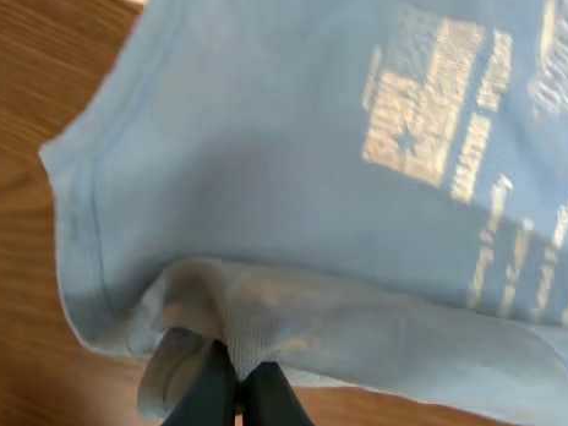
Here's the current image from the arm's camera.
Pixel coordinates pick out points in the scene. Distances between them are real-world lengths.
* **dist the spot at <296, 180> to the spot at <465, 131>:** 102 mm.
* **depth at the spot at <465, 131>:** 241 mm.
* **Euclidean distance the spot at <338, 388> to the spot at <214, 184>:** 140 mm.
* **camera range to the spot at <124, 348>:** 216 mm.
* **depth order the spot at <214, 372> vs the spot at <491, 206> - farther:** The spot at <491, 206>.
